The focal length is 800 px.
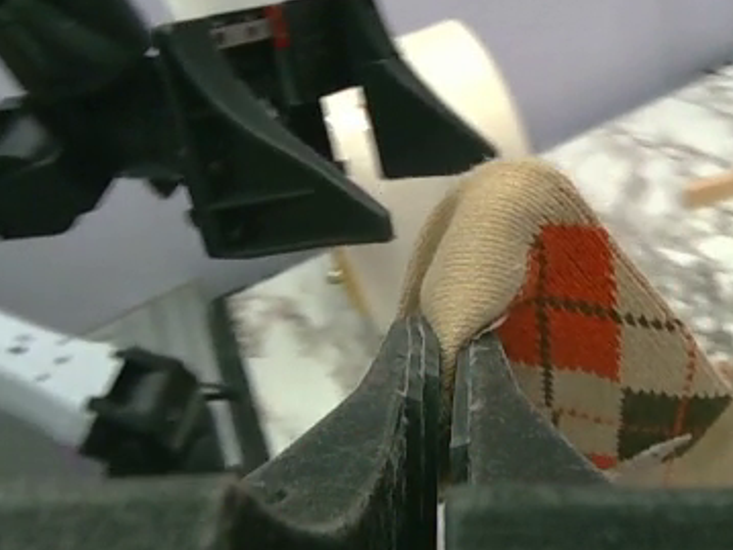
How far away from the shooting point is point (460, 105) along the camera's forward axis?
2.018ft

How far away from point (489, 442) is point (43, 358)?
0.579 metres

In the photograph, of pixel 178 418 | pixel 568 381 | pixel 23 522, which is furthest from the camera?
pixel 178 418

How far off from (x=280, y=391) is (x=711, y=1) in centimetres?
70.3

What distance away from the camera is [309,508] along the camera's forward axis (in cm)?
7.0

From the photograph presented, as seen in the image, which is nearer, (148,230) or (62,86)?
(62,86)

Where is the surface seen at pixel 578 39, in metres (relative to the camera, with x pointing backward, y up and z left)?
(-0.917, 0.280, -0.252)

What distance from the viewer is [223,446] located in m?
0.745

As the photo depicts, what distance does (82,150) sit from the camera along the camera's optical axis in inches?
17.21

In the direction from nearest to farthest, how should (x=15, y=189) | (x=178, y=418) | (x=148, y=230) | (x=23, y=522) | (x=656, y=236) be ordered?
1. (x=23, y=522)
2. (x=15, y=189)
3. (x=178, y=418)
4. (x=656, y=236)
5. (x=148, y=230)

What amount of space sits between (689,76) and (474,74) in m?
0.515

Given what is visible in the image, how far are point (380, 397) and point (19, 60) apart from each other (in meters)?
0.363

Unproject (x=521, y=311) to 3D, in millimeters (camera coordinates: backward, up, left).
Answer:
(-137, -6, -27)

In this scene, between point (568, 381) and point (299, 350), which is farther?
point (299, 350)

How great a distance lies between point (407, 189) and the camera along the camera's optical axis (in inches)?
23.38

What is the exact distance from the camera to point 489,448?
8.5 centimetres

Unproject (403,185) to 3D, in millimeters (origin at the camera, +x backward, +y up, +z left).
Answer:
(-593, 67, -28)

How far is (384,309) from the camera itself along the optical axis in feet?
2.189

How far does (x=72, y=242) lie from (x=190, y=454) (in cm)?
33.0

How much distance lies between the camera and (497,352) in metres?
0.118

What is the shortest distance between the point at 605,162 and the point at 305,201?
2.053 feet

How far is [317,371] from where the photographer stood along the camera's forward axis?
2.572 feet

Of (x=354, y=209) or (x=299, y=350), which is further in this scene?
(x=299, y=350)
